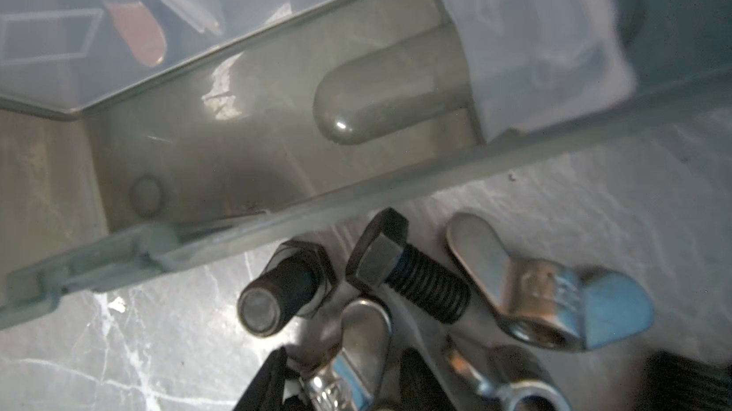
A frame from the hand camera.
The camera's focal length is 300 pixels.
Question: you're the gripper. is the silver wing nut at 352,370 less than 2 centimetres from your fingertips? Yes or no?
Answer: yes

